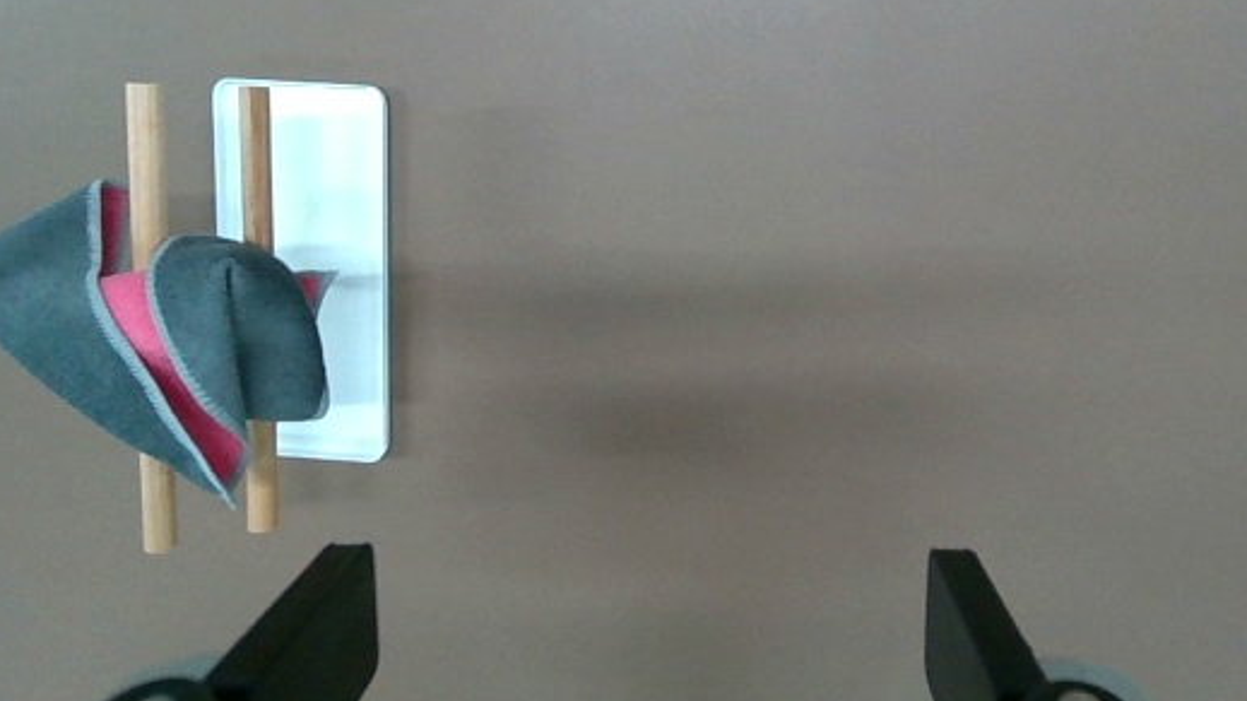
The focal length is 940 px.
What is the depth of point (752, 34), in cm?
55.0
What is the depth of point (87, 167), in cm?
58.4
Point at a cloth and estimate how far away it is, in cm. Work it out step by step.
Pixel: (196, 345)
Edges: (5, 229), (322, 413)
Apparent size = √((322 - 5)² + (413 - 229)²) = 367 px
Physical size ≈ 17.7 cm
Depth = focal length · physical size / apparent size = 940 · 17.7 / 367 = 45.3 cm
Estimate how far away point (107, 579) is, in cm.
62.7
